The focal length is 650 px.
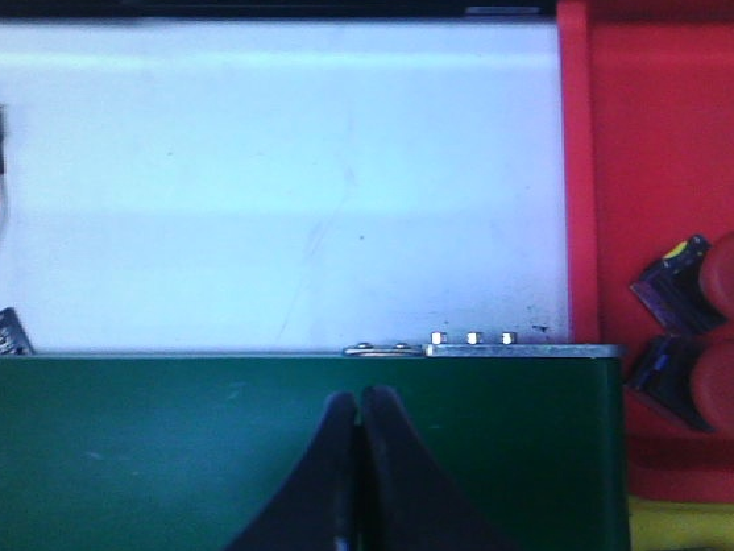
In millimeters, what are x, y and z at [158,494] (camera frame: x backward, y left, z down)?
(-253, 81, 85)

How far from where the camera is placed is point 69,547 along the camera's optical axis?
25.2cm

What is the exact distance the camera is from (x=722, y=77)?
1.109ft

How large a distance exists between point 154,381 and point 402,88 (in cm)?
19.4

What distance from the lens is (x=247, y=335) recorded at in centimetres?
32.6

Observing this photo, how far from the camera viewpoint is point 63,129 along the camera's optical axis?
342mm

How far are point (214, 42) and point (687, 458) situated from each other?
12.18 inches

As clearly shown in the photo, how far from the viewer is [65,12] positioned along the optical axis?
1.147 ft

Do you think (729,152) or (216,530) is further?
(729,152)

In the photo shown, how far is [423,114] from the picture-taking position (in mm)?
341

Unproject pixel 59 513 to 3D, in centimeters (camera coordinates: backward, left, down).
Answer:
(-25.3, 11.9, 9.2)

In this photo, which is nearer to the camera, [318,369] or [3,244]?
[318,369]

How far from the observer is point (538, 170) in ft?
1.099

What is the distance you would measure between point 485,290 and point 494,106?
0.098m

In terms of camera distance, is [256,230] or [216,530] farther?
[256,230]

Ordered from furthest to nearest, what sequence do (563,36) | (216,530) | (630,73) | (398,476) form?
(630,73), (563,36), (216,530), (398,476)

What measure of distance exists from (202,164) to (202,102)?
0.034 metres

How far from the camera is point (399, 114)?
0.341 metres

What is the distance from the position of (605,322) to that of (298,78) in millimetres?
201

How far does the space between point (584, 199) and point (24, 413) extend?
0.255 m

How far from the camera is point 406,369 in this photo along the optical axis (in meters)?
0.256

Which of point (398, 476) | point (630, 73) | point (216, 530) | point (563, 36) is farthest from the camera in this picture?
point (630, 73)

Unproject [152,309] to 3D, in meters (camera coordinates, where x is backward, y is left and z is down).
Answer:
(-0.328, 0.109, 0.017)
